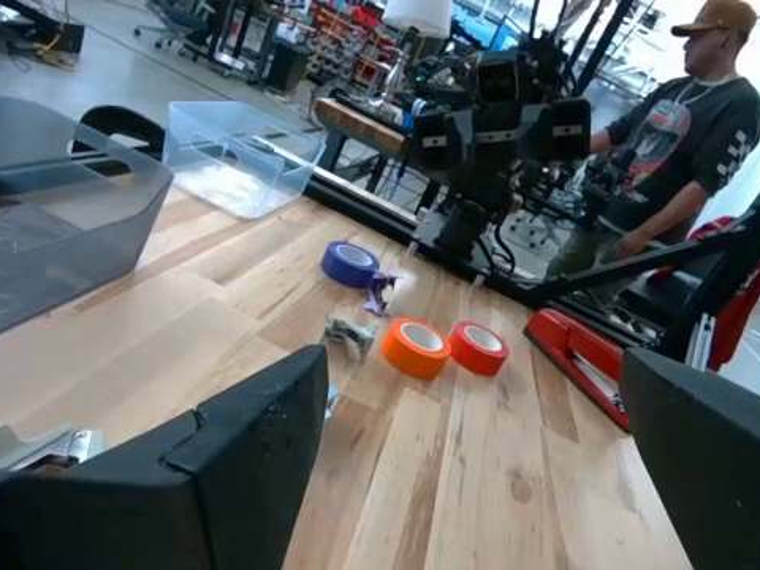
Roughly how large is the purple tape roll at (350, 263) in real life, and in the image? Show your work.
Real span ~ 5.9 cm
Edge pixels: (324, 252), (372, 276)
Span in pixels = sqrt((372 - 324)**2 + (276 - 252)**2) = 54 px
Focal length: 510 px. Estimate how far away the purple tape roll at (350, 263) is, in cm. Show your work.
Distance from the camera = focal length * real span / span in pixels = 510 * 5.9 / 54 = 55.7 cm
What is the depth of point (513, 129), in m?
0.561
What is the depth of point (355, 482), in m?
0.322
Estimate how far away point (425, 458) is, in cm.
37.2
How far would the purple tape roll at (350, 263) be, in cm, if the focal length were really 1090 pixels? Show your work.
Distance from the camera = focal length * real span / span in pixels = 1090 * 5.9 / 54 = 119.1 cm
